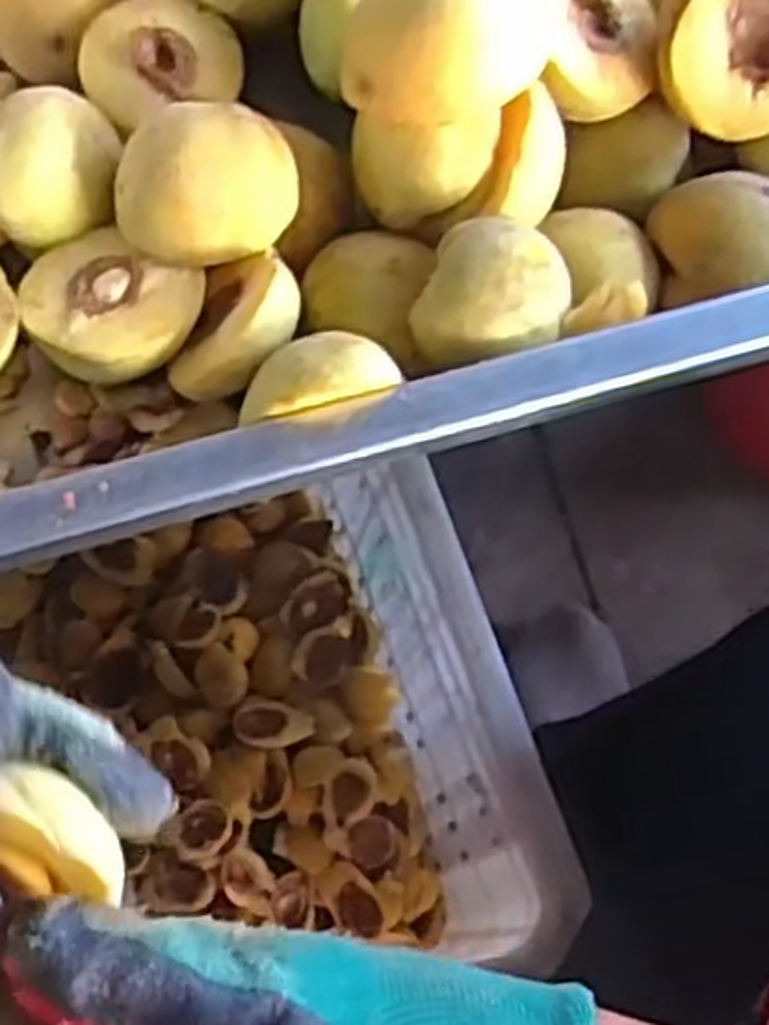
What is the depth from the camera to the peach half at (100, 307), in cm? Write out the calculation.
Edges: (17, 301), (204, 301)
Actual size parallel to the image plane ≈ 7.1 cm
Size in the image = 204 - 17 = 187 px
Focal length ≈ 1160 px
Distance = focal length · actual size / size in the image = 1160 · 7.1 / 187 = 44.0 cm
